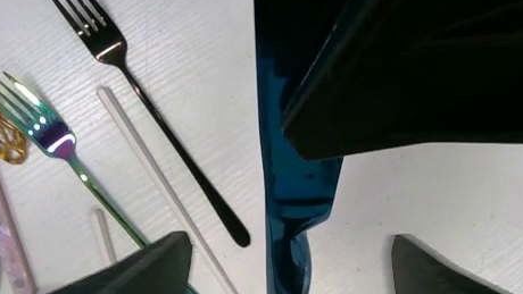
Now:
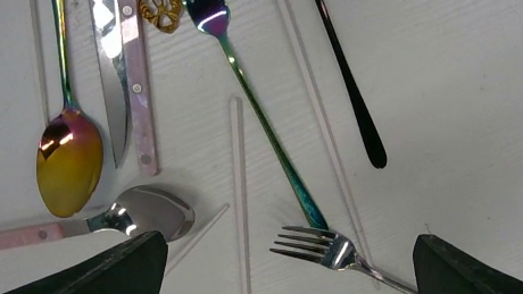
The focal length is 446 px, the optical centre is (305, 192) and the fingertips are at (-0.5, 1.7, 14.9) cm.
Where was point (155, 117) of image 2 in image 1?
[22, 242]
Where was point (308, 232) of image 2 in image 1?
out of view
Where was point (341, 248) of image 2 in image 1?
out of view
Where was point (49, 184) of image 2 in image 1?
out of view
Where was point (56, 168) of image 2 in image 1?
out of view
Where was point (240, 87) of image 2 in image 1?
[97, 201]
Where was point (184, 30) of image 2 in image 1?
[34, 158]
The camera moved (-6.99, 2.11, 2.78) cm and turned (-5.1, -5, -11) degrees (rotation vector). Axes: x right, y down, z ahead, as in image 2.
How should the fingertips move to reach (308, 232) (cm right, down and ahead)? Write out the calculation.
In image 1: out of view, so can't triangulate
Depth ≈ 31.4 cm
Right of the camera = (x − centre x) × depth ÷ focal length = (308 − 305) × 31.4 ÷ 446 = 0.2 cm
Down from the camera = (y − centre y) × depth ÷ focal length = (232 − 192) × 31.4 ÷ 446 = 2.8 cm
Offset = (right, down, depth) − fingertips = (0.2, 2.8, 31.4) − (-0.5, 1.7, 14.9) = (0.7, 1.1, 16.5) cm
Is that point where the fingertips would close? no
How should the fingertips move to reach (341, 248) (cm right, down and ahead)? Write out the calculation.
In image 1: out of view, so can't triangulate
Depth ≈ 31.7 cm
Right of the camera = (x − centre x) × depth ÷ focal length = (341 − 305) × 31.7 ÷ 446 = 2.6 cm
Down from the camera = (y − centre y) × depth ÷ focal length = (248 − 192) × 31.7 ÷ 446 = 4.0 cm
Offset = (right, down, depth) − fingertips = (2.6, 4.0, 31.7) − (-0.5, 1.7, 14.9) = (3.1, 2.3, 16.8) cm
Is that point where the fingertips would close? no
